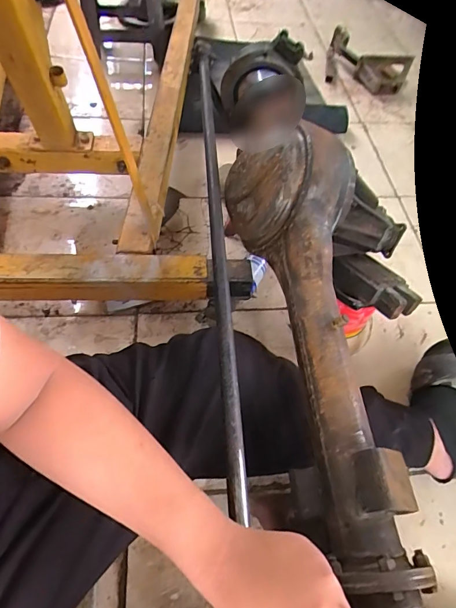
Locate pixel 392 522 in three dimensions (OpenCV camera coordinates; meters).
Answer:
(0.180, 0.239, 0.431)

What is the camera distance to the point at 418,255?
1.027 metres

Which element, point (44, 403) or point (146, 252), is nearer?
point (44, 403)

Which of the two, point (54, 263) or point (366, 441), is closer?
point (366, 441)

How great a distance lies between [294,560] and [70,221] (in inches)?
37.57

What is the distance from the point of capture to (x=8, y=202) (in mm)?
1044

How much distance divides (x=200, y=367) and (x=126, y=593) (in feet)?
1.414

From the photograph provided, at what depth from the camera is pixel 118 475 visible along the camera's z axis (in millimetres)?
362

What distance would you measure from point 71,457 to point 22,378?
0.085 m

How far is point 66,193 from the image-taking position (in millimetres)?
1080

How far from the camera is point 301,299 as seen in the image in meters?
0.580

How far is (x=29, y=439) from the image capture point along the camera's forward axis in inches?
14.18

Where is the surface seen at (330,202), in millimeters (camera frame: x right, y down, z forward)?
(159, -157, 610)

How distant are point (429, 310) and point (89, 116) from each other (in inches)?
44.50

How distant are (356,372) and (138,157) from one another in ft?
2.383

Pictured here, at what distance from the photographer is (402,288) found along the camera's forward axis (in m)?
0.754

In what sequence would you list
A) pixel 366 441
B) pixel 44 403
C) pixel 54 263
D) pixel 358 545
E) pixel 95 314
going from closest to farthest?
pixel 44 403
pixel 358 545
pixel 366 441
pixel 54 263
pixel 95 314

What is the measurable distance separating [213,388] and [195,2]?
3.715 feet

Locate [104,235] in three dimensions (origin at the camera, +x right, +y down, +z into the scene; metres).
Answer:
(-0.320, -0.178, 1.018)

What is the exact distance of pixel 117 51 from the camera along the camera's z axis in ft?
4.456

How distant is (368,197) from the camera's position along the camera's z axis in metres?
0.712

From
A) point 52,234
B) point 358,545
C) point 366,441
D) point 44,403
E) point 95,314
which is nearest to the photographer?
point 44,403

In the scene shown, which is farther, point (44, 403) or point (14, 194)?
point (14, 194)
